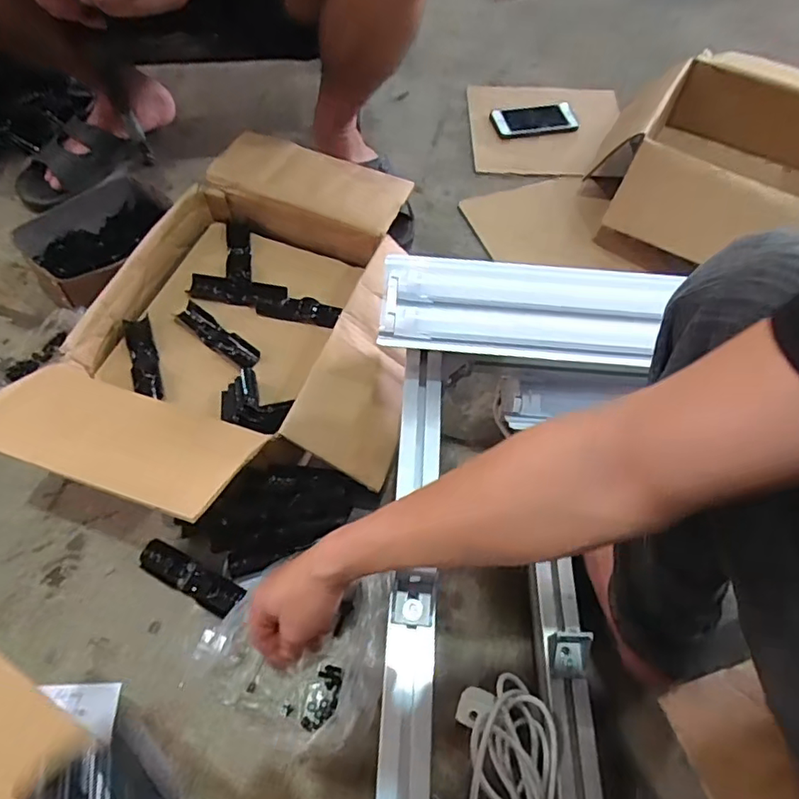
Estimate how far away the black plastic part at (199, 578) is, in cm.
61.4
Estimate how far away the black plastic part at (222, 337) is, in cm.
70.0
